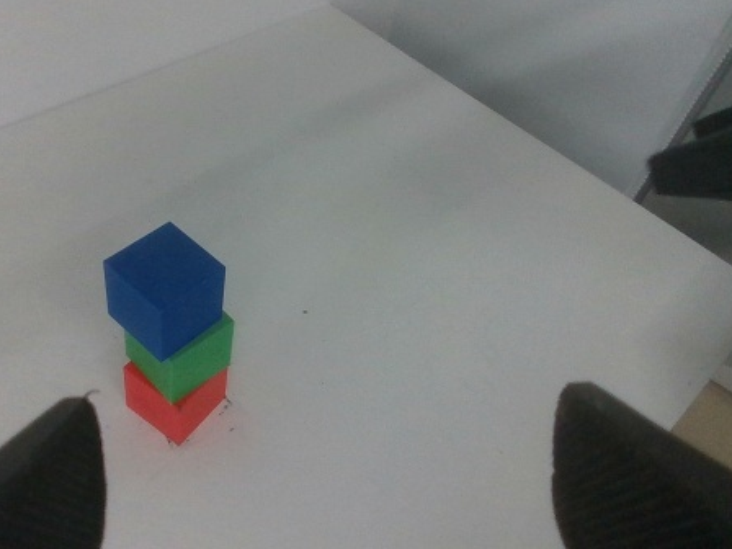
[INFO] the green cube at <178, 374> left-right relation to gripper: left
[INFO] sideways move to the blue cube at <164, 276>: 0.081 m to the left
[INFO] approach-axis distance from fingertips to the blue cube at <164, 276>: 0.281 m
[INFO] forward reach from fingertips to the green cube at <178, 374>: 0.294 m
